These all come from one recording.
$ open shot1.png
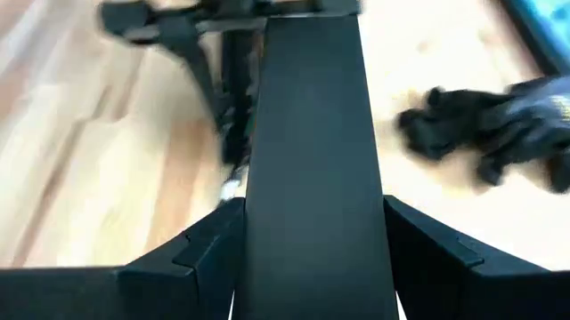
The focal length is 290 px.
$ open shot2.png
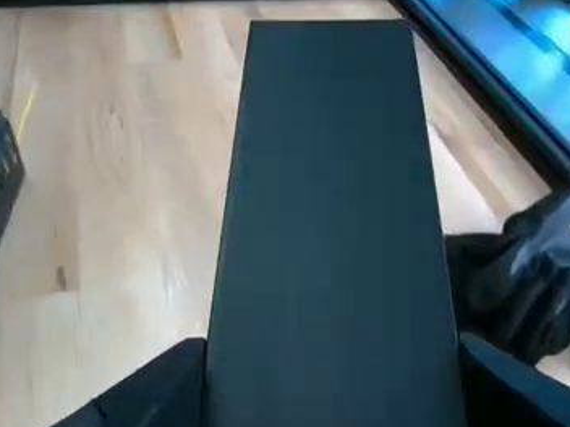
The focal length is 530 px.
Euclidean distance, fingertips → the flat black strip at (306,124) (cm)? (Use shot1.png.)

3.2 centimetres

